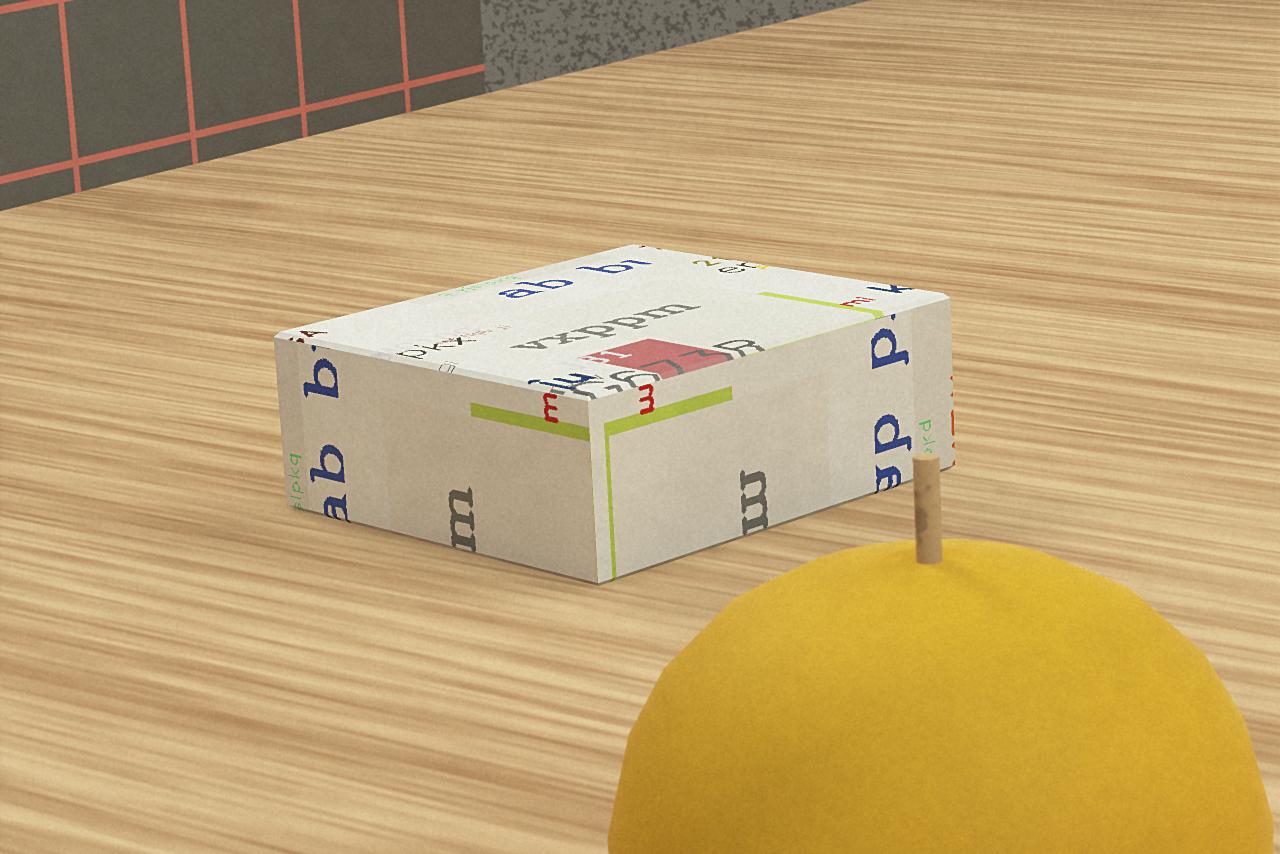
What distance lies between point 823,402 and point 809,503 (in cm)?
1.6

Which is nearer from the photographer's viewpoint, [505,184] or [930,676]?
[930,676]

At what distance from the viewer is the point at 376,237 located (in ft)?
2.62

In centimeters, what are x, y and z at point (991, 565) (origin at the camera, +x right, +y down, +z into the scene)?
(3.3, 1.3, 33.9)

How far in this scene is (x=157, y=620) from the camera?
1.746 feet

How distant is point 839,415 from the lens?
1.864ft

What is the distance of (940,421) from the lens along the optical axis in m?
0.59

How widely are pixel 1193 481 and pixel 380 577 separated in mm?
131

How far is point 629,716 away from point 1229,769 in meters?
0.16

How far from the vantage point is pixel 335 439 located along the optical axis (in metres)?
0.57

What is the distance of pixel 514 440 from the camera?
0.54m

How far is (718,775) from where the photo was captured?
32.7cm

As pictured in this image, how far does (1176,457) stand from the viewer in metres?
0.59

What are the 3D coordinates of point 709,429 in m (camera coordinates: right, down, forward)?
(0.010, 0.000, 0.548)

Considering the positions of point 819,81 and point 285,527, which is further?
point 819,81

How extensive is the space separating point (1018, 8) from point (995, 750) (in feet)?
2.58

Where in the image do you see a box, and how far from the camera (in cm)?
[614, 408], 53.3 cm

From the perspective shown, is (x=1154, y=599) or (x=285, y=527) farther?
(x=285, y=527)
